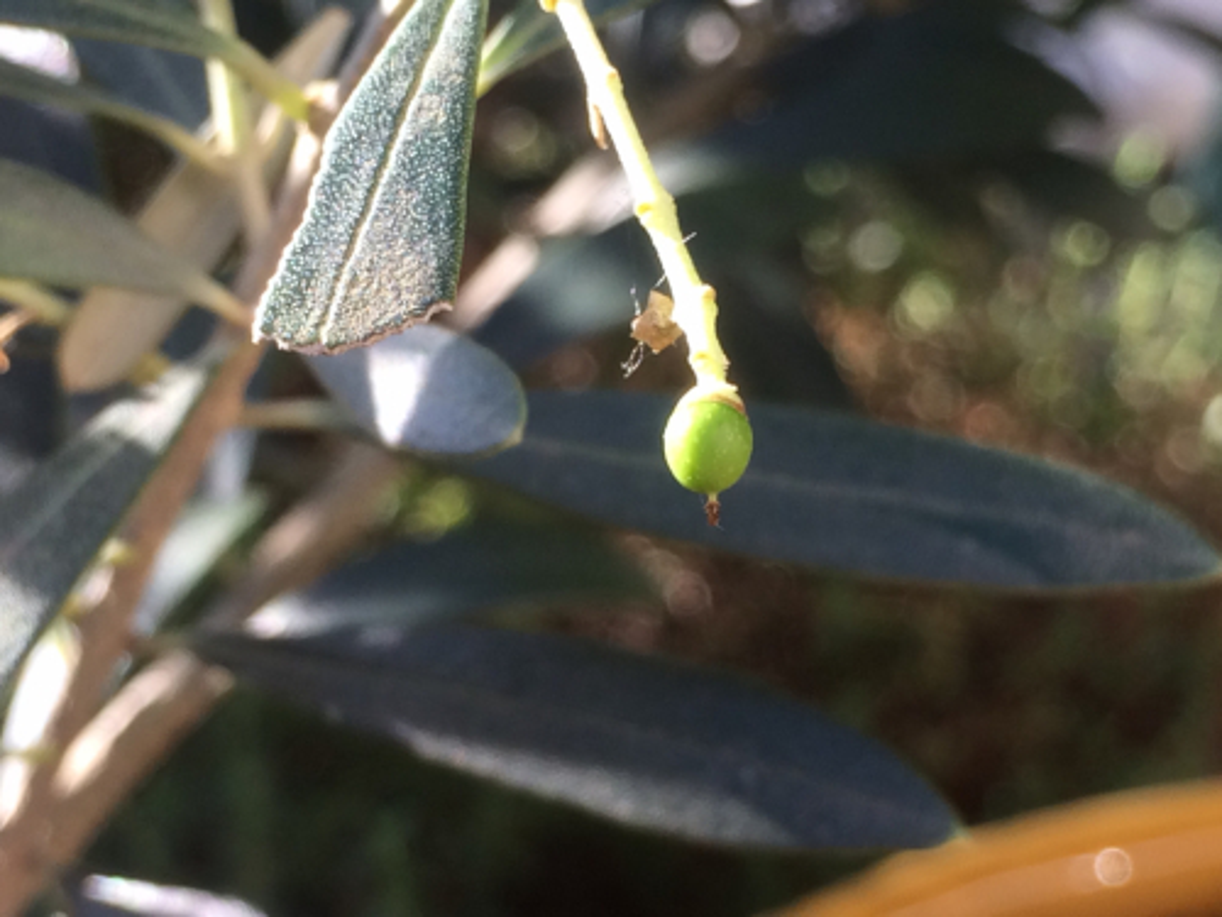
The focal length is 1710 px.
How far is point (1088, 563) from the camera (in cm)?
10.0
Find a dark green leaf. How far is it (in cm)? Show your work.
Location: (609, 729)
Opposite edges: (206, 641), (954, 825)
Size in pixels = sqrt((954 - 206)**2 + (825 - 641)**2) = 770 px
Real size ~ 5.2 cm
Distance from the camera = focal length * real size / size in pixels = 1710 * 5.2 / 770 = 11.5 cm
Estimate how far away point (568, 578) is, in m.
0.156
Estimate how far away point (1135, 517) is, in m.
0.101
